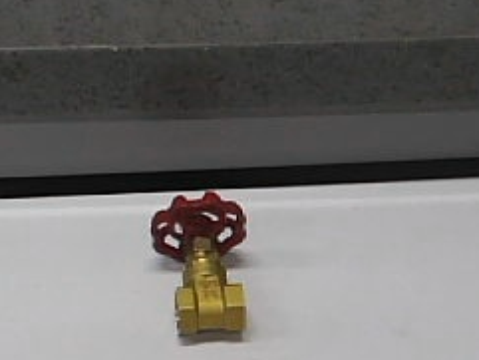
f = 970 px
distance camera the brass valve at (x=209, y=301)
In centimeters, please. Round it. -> About 48 cm from the camera.
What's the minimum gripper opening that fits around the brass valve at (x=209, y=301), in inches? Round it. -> Roughly 1 in.
